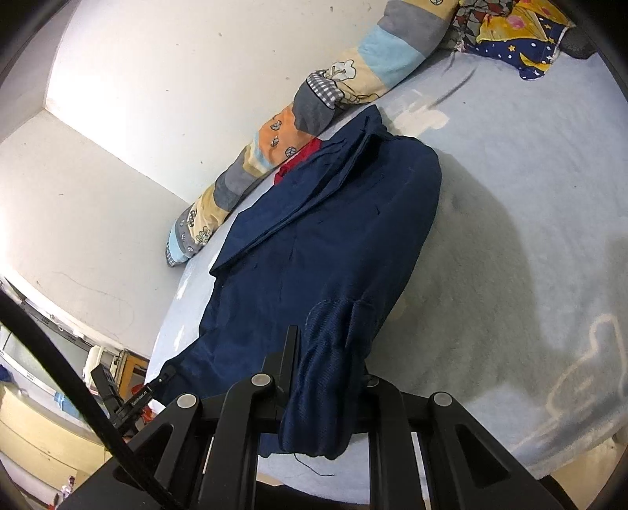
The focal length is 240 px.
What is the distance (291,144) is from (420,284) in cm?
62.8

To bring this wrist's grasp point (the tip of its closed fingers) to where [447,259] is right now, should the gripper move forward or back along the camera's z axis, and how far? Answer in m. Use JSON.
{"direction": "forward", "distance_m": 0.053}

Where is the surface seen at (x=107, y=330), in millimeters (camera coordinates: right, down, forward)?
(-1004, 303, 852)

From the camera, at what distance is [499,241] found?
0.149 m

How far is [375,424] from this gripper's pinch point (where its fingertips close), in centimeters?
7.2

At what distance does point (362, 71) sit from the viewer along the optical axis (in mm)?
444

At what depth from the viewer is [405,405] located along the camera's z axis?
0.217ft

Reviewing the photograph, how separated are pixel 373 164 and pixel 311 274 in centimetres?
17.6

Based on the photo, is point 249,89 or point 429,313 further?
point 249,89

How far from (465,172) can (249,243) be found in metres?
0.400

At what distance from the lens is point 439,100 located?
0.943 feet

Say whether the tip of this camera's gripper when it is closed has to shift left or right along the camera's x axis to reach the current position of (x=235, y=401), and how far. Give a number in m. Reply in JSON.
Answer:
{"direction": "left", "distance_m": 0.025}

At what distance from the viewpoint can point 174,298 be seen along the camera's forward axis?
110.9 cm

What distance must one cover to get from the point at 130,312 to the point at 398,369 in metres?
1.300

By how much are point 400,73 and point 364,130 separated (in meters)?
0.276

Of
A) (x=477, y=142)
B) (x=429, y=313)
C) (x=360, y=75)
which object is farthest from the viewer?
(x=360, y=75)

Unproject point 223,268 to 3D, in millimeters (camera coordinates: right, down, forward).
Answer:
(-201, -2, 534)

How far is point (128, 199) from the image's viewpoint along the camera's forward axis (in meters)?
1.167

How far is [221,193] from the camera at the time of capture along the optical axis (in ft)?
2.829

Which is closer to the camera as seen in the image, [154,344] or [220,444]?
[220,444]

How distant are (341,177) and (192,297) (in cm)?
70.3

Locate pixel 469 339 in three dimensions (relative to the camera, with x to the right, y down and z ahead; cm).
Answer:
(11.2, 4.9, 13.9)

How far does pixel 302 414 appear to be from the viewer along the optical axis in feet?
0.208

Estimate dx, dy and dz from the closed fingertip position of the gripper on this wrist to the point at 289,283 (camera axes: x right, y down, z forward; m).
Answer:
(-0.029, -0.018, 0.185)

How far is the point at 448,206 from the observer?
0.203 meters

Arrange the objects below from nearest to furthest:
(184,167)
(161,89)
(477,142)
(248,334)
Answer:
(477,142), (248,334), (161,89), (184,167)

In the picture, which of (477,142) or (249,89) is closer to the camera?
(477,142)
